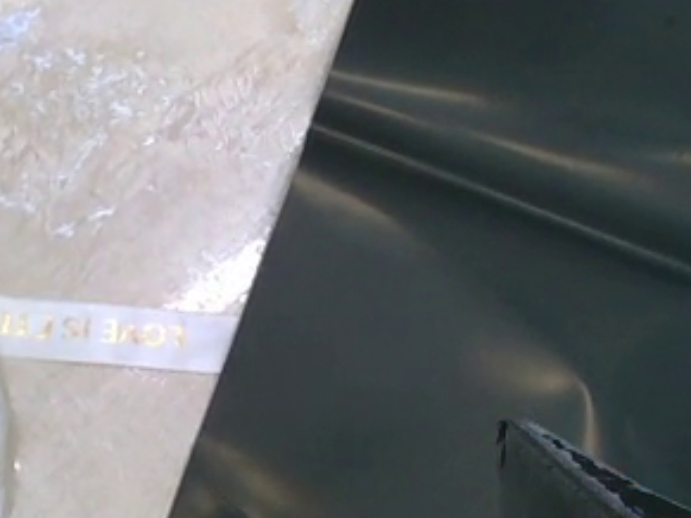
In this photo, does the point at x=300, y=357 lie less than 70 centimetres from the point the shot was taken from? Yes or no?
yes
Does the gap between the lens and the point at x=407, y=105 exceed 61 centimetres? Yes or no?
no
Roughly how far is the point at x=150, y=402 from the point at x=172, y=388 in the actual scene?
Roughly 1.1 centimetres.
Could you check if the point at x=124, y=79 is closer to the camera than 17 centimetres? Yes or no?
no
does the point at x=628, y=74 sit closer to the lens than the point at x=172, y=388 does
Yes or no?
no
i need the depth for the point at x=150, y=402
Roughly 37.6 centimetres from the viewpoint.
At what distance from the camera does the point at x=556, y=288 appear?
Somewhere near 42.5 centimetres.
